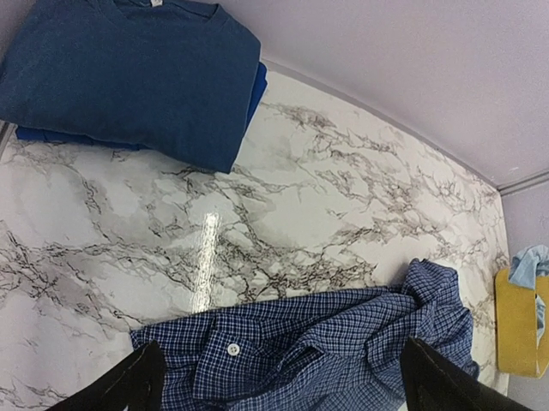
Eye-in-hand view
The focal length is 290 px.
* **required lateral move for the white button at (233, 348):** Left.
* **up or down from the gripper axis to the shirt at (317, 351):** Down.
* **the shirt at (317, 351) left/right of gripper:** Right.
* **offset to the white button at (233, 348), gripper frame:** Left 4.7 cm, down 14.5 cm, forward 11.8 cm.
